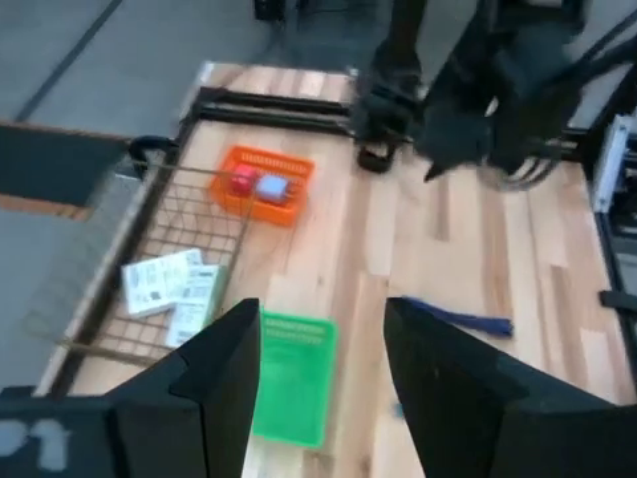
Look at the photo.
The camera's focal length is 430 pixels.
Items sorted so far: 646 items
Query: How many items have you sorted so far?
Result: 646 items
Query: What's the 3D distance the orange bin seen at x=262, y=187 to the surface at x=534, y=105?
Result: Looks like 46 centimetres.
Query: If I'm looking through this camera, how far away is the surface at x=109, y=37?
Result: It's 248 centimetres away.
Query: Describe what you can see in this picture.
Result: A wooden table holds an orange bin with small red and pale blue items in it, a wire basket with white and green packages, a flat green object and a dark blue item, with dark robot equipment at the far side and black gripper fingers in front.
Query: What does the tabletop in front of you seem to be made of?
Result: The tabletop seems to be made of wood.
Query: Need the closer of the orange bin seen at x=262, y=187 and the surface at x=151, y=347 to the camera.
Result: The surface at x=151, y=347 is in front.
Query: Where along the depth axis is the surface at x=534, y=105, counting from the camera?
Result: Roughly 35 centimetres from the viewpoint.
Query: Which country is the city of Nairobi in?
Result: Kenya
